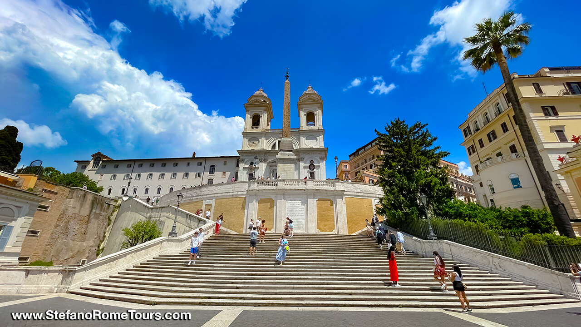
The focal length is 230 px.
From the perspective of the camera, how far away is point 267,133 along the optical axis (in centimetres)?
4316

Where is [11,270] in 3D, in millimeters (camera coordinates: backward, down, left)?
(-8867, 4110, 10741)

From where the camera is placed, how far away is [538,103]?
2542 cm

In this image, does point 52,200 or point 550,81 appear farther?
point 550,81

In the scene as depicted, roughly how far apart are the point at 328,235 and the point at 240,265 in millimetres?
9031

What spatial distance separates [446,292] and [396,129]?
12.1 m

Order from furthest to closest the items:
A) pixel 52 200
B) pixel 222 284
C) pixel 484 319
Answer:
pixel 52 200 → pixel 222 284 → pixel 484 319

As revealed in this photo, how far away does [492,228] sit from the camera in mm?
14625

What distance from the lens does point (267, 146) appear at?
4209 cm

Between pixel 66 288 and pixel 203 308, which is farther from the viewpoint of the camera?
pixel 66 288

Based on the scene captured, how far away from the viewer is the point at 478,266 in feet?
35.7

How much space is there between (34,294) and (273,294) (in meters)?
8.89

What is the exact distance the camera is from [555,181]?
69.2ft

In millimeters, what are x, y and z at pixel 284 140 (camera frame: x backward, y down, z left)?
(-39406, -3994, 969)

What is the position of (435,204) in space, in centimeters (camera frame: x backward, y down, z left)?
(-1598, 285, -1008)

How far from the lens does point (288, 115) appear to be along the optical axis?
4503 centimetres

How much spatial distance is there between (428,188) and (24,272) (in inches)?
815

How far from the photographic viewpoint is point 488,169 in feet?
84.3

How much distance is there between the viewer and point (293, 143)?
136 feet

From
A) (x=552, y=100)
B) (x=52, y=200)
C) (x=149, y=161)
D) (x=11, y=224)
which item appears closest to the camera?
(x=11, y=224)

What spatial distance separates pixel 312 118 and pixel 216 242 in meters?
34.4

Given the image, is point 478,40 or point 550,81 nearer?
point 478,40

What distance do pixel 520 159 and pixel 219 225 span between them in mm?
30170
